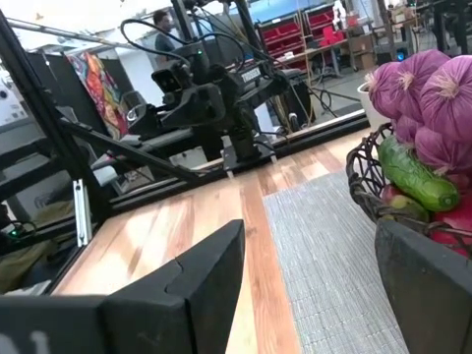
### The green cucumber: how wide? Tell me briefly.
The green cucumber measures 2.8 cm across.

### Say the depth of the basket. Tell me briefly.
The basket is at a depth of 21.7 cm.

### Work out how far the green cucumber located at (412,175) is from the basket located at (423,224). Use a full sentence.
Measured in 3D, the distance from the green cucumber to the basket is 6.1 cm.

